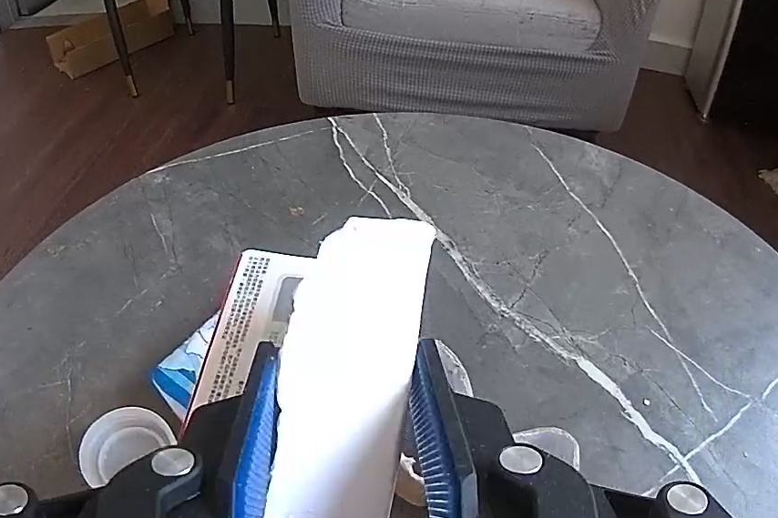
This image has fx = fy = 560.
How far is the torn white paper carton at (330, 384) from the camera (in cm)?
10.8
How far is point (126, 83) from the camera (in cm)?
149.3
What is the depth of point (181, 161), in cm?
33.5
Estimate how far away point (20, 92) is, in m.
1.524
